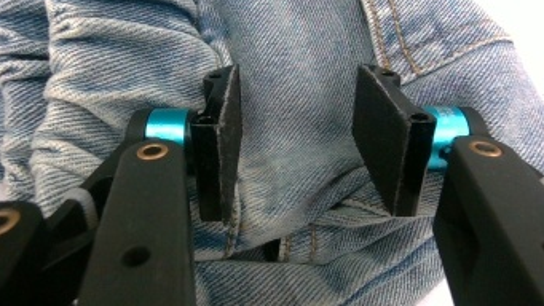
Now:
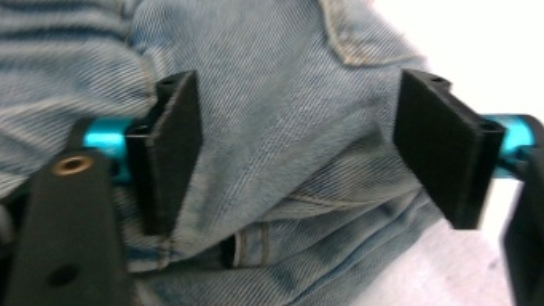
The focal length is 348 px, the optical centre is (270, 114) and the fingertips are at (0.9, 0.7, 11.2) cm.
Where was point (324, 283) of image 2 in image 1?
[377, 285]
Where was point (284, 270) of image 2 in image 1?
[333, 268]
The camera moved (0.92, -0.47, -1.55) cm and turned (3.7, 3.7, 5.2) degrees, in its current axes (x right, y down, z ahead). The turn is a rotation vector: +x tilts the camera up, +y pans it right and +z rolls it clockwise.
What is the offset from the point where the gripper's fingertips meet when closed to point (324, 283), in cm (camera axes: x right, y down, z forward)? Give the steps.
Same point in image 1: (377, 285)
Lens distortion: small
With the camera's turn undone = (377, 285) rotated by (-3.7, -3.7, -5.2) degrees = (372, 300)
Disparity in x = 372 - 324 = 48 px
Pixels from centre = 372 - 270 = 102 px
Depth = (focal length · move right - pixels from centre · move ahead) / disparity = (348 · 0.92 - 102 · (-1.55)) / 48 = (320.16 - (-158.1)) / 48 = 478.26 / 48 = 10.0 cm
Right of the camera = (x - centre x) · depth / focal length = (324 - 270) · 10.0 / 348 = 1.6 cm
Down from the camera = (y - centre y) · depth / focal length = (283 - 114) · 10.0 / 348 = 4.9 cm
From the fingertips = (right, down, depth) - fingertips = (1.6, 4.9, 10.0) - (0.9, 0.7, 11.2) = (0.7, 4.2, -1.2) cm
Between the fingers? no
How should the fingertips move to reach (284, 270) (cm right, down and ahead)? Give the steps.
Same point in image 1: (333, 268)
Lens distortion: small
With the camera's turn undone = (333, 268) rotated by (-3.7, -3.7, -5.2) degrees = (327, 288)
Disparity in x = 327 - 284 = 43 px
Pixels from centre = 327 - 270 = 57 px
Depth = (focal length · move right - pixels from centre · move ahead) / disparity = (348 · 0.92 - 57 · (-1.55)) / 43 = (320.16 - (-88.35)) / 43 = 408.51 / 43 = 9.5 cm
Right of the camera = (x - centre x) · depth / focal length = (284 - 270) · 9.5 / 348 = 0.4 cm
Down from the camera = (y - centre y) · depth / focal length = (270 - 114) · 9.5 / 348 = 4.3 cm
From the fingertips = (right, down, depth) - fingertips = (0.4, 4.3, 9.5) - (0.9, 0.7, 11.2) = (-0.5, 3.6, -1.7) cm
Between the fingers? no
